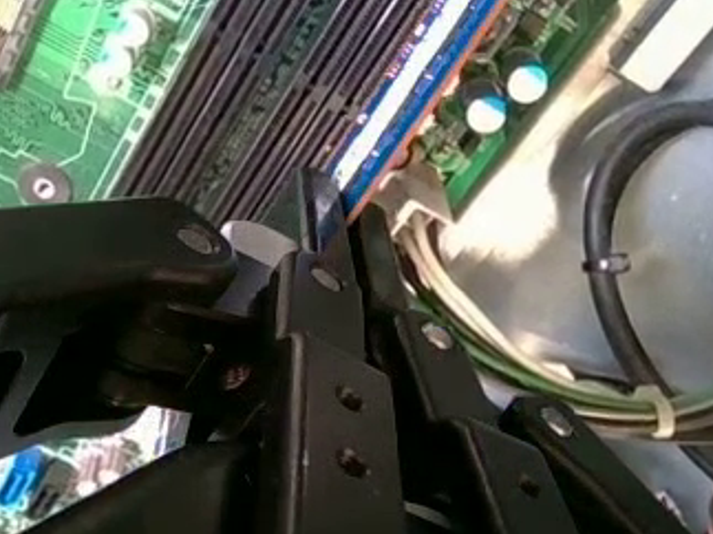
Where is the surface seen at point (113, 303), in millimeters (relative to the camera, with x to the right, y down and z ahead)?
(-28, 4, 98)

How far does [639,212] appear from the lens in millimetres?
211

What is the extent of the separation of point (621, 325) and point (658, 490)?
80 millimetres

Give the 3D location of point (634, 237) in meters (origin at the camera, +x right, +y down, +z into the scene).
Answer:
(0.066, -0.007, 0.214)

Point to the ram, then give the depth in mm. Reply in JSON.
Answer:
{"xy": [469, 16], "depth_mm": 158}

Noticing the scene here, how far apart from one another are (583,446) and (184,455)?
5.7 centimetres

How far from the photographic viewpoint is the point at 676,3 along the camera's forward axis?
17.9 centimetres

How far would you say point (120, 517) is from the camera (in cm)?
7.1

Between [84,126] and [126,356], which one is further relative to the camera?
[84,126]

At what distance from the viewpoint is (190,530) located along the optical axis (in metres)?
0.07

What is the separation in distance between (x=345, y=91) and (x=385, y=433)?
3.90 inches

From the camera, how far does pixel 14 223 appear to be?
3.65 inches

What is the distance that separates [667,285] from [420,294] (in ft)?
0.27

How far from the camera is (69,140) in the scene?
18.3cm

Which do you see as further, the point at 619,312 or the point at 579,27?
the point at 619,312

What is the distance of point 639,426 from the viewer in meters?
0.16

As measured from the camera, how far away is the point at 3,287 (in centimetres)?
8.3

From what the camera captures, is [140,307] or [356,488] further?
[140,307]
